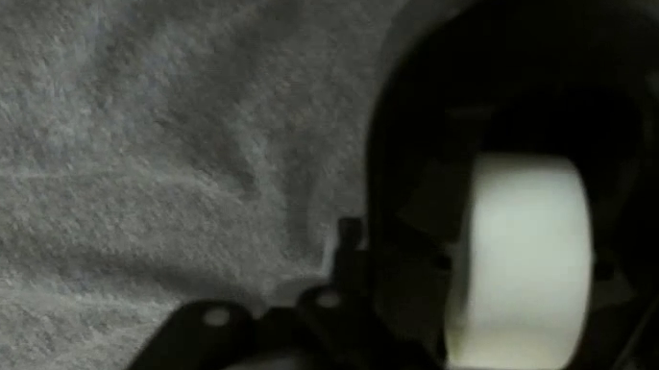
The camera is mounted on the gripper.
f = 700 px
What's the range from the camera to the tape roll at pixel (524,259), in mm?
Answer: 116mm.
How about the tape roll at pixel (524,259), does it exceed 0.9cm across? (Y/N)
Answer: Y.
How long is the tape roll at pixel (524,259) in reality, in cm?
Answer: 3.9cm.
